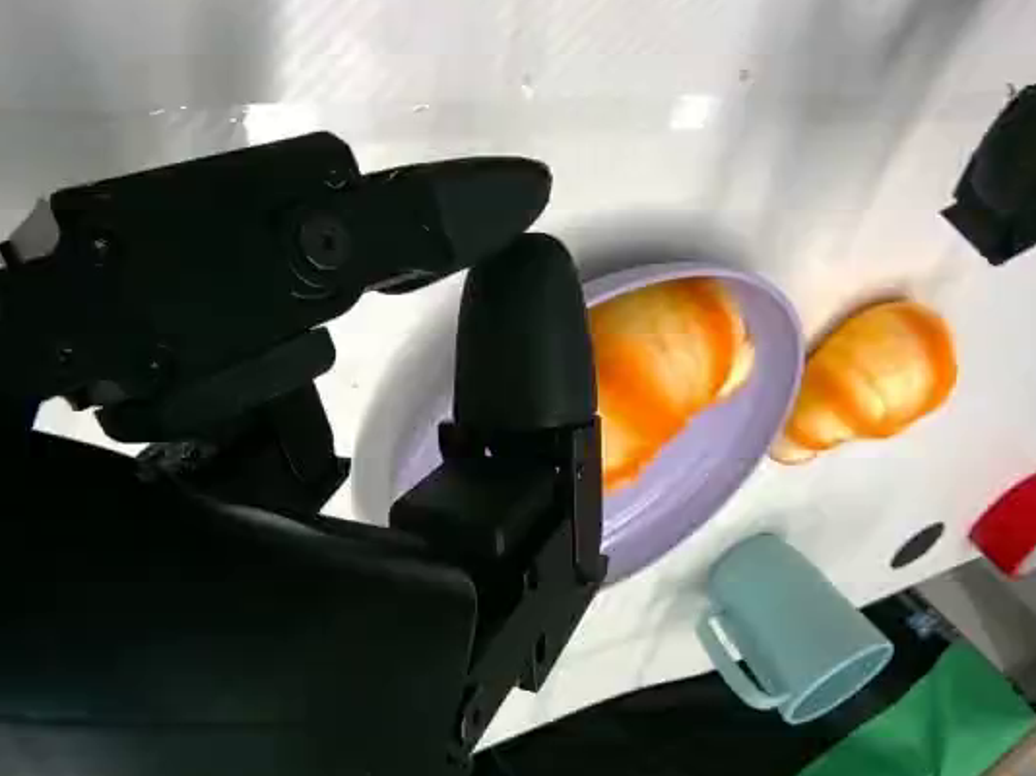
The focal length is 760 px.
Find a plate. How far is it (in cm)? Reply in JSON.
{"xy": [724, 454], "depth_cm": 37.2}
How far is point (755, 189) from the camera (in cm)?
28.7
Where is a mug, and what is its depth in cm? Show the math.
Position in the image: (798, 631)
Endpoints: (712, 566), (845, 699)
Size in pixels = √((845 - 712)² + (699 - 566)²) = 188 px
Physical size ≈ 11.3 cm
Depth = focal length × physical size / size in pixels = 760 × 11.3 / 188 = 45.7 cm
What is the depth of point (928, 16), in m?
0.272
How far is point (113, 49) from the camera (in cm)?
16.6
